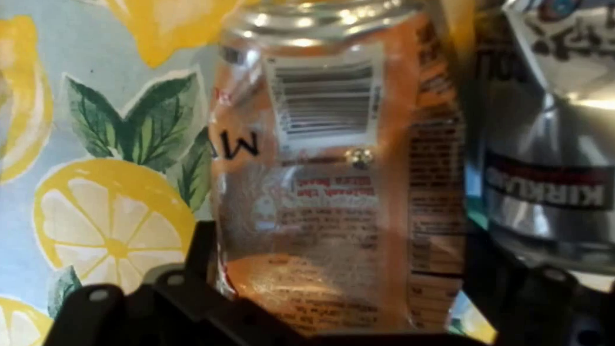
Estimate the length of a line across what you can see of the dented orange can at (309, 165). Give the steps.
Actual size ≈ 7.7 cm
Edges: (213, 171), (461, 158)
Size in the image = sqrt((461 - 213)^2 + (171 - 158)^2) = 248 px
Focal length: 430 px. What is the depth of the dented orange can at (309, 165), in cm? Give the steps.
Depth = focal length * actual size / size in the image = 430 * 7.7 / 248 = 13.4 cm
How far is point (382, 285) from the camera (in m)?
0.139
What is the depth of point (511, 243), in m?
0.125
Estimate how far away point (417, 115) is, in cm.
12.6
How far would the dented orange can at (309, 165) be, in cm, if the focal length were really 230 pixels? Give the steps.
Depth = focal length * actual size / size in the image = 230 * 7.7 / 248 = 7.1 cm
